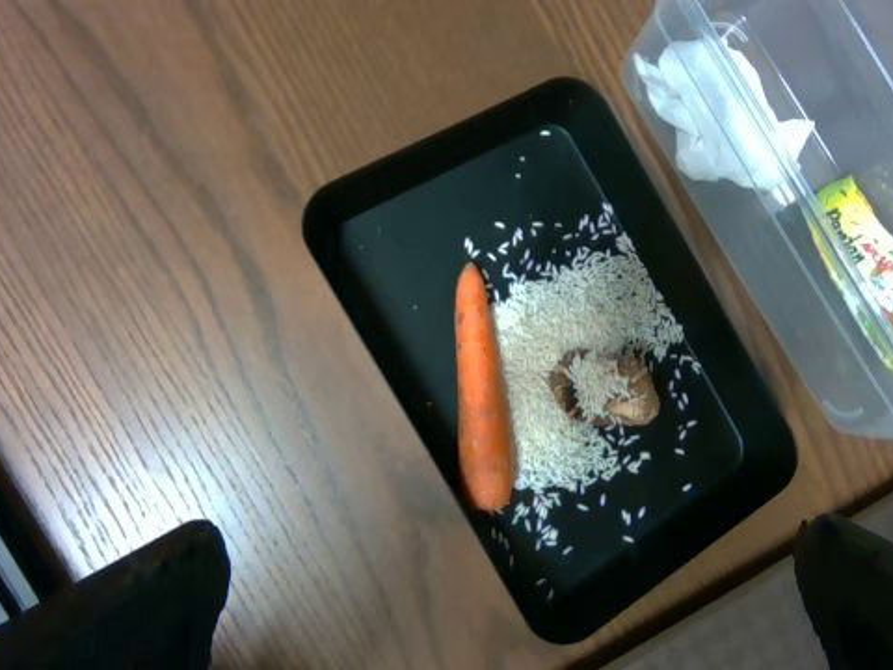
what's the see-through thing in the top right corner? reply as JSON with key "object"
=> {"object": "clear plastic container"}
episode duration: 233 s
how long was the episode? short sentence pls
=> The episode lasted 233 s.
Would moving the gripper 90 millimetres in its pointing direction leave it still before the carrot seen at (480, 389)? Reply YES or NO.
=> YES
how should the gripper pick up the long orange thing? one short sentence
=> Grip it across its narrow width near the middle and lift straight up so nothing around it gets scattered.
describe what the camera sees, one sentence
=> A black tray on a wooden table holds a carrot, a pile of white rice grains and a brown wrinkled item, with a clear plastic container beside it.
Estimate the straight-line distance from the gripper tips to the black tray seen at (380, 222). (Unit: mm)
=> 282
